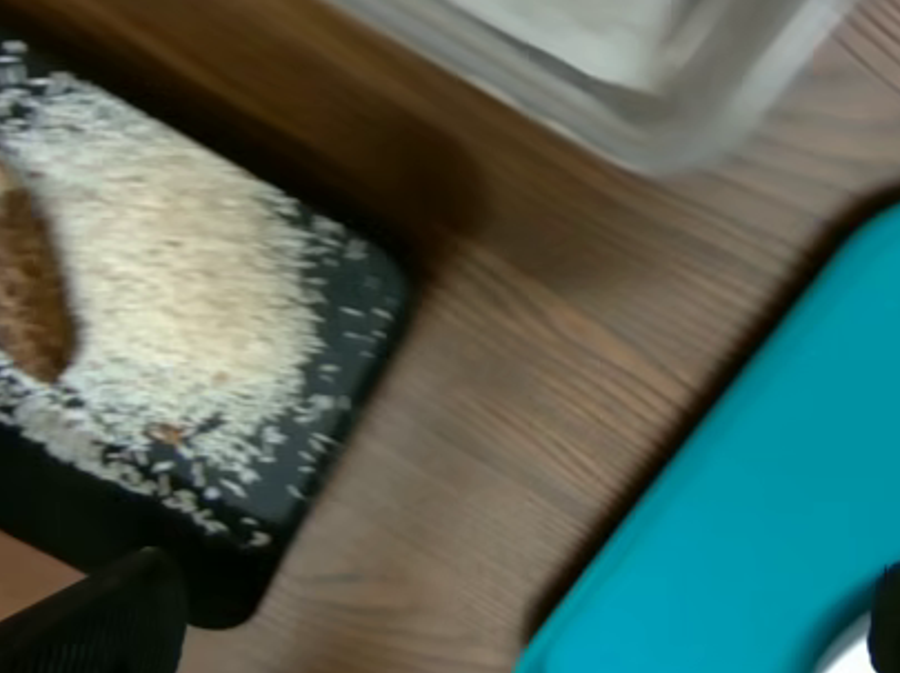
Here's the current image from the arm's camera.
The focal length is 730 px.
Should the hand be moved left or right to match up with the mottled brown food scrap @ (7, 243)?
A) left B) right
A) left
Compute the depth of the mottled brown food scrap @ (7, 243) in camera coordinates.
A) 50.5 cm B) 25.6 cm C) 99.6 cm D) 13.0 cm
B) 25.6 cm
